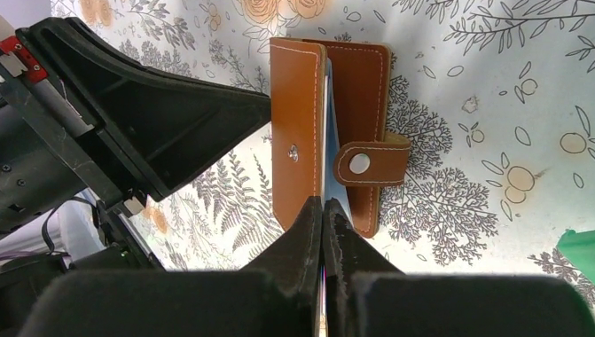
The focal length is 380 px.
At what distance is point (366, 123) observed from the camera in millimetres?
179

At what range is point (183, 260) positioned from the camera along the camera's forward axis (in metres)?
0.407

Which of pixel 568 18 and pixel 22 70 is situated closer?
pixel 568 18

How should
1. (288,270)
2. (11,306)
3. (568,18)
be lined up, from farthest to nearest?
(11,306)
(568,18)
(288,270)

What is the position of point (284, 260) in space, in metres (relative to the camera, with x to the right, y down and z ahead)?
(-0.003, 0.020, 0.086)

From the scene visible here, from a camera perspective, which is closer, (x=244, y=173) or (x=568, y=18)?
(x=568, y=18)

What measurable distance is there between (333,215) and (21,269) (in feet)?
1.378

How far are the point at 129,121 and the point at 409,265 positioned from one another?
0.165 m

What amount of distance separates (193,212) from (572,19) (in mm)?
320

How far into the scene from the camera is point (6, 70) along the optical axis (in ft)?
0.548

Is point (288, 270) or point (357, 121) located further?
point (357, 121)

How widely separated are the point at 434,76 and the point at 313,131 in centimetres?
6.0

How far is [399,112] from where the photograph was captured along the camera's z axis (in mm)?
183

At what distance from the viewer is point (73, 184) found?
205 mm

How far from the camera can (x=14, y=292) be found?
399 millimetres

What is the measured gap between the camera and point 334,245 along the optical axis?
0.095m

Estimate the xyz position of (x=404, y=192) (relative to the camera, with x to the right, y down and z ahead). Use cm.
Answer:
(5.5, 1.2, 19.2)

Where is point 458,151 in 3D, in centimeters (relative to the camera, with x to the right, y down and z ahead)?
(7.3, -0.8, 16.7)

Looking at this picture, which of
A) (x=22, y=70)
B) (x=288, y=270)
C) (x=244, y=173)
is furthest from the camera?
(x=244, y=173)

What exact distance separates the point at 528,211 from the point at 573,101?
0.155 ft

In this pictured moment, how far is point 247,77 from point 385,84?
0.112m

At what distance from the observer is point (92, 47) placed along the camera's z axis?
19.0 centimetres

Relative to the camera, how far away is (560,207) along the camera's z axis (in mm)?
143
